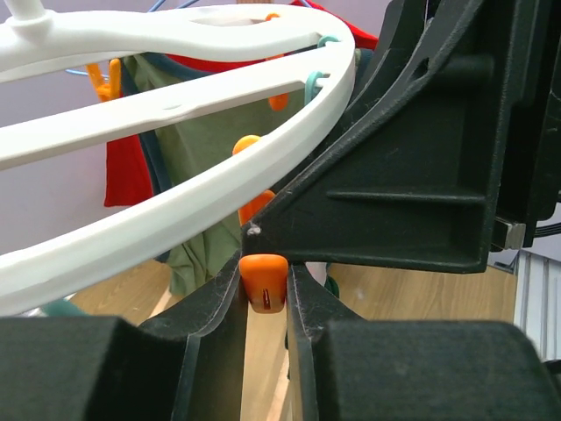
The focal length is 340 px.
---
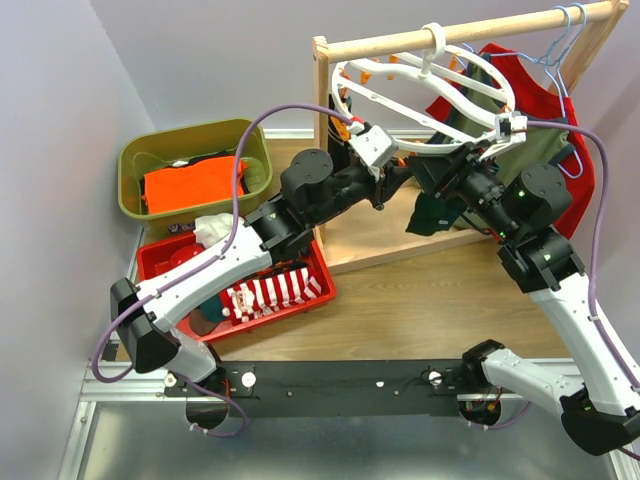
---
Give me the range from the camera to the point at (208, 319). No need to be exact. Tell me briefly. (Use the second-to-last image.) The point at (208, 319) sits about 76 millimetres away.
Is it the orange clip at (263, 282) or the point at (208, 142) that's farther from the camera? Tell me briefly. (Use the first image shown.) The point at (208, 142).
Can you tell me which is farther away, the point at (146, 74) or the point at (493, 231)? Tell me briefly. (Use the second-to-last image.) Farther: the point at (146, 74)
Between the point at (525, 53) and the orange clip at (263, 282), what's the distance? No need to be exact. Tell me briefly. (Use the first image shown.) That's roughly 104 millimetres.
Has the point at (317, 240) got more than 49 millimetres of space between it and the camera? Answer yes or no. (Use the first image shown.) Yes
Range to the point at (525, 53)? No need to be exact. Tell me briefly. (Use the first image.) It's about 94 millimetres away.
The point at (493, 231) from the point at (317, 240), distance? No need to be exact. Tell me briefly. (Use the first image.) Roughly 62 millimetres.
